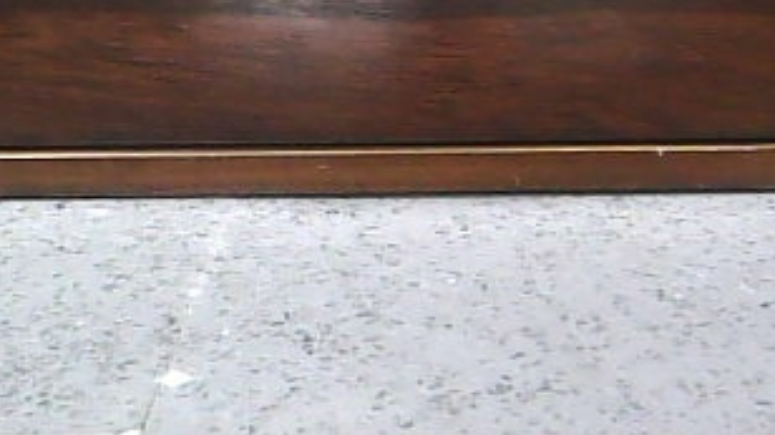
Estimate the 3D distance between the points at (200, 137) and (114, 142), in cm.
2.4
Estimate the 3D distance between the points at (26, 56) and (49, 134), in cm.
2.2
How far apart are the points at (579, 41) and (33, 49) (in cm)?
14.6
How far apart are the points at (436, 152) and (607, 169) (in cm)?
4.8
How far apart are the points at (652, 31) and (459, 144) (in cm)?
6.1
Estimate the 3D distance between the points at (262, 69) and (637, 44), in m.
0.10
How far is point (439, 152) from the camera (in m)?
0.34
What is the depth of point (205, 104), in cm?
33.8
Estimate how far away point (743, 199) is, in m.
0.34
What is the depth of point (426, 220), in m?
0.35
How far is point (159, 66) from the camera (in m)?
0.33
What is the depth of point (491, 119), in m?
0.34
